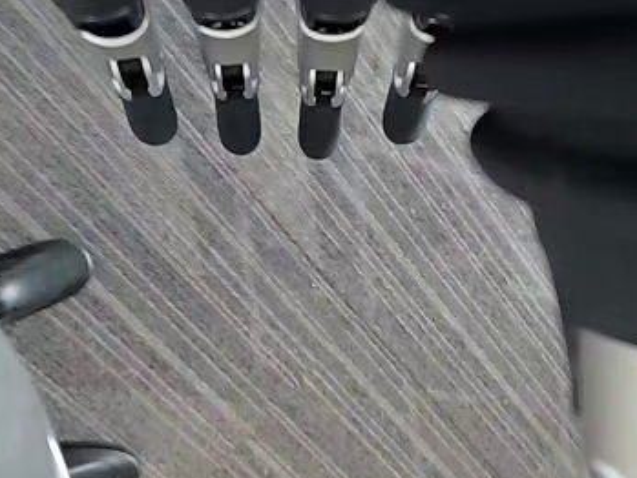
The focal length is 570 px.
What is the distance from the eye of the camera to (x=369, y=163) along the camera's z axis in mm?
674

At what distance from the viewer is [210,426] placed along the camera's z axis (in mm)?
642

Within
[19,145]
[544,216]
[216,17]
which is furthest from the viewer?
[19,145]

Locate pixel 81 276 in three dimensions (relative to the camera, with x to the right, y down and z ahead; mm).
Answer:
(-235, 38, 563)

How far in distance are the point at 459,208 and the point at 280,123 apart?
25.9cm

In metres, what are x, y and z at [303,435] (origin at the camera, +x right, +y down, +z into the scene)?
(-0.018, 0.240, 0.683)

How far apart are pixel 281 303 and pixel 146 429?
20.2 centimetres

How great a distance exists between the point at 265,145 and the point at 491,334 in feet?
1.311

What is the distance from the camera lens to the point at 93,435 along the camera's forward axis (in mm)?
600

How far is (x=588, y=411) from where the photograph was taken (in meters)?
0.074

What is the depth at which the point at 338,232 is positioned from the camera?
672 mm

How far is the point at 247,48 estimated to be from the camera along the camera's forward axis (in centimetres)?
15.2

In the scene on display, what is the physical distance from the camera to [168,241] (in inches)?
23.77

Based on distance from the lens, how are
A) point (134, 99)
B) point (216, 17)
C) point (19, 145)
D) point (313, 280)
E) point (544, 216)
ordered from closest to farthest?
point (544, 216), point (216, 17), point (134, 99), point (19, 145), point (313, 280)

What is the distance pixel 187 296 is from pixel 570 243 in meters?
0.589

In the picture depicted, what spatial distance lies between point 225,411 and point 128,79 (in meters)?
0.558

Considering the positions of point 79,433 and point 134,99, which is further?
point 79,433

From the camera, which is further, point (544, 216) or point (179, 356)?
point (179, 356)

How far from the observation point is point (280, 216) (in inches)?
25.34

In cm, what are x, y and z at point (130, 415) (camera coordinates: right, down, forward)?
(-20.4, 19.2, 61.0)

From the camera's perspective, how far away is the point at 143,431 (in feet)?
2.021

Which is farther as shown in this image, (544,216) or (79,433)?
(79,433)

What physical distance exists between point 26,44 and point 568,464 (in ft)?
2.912
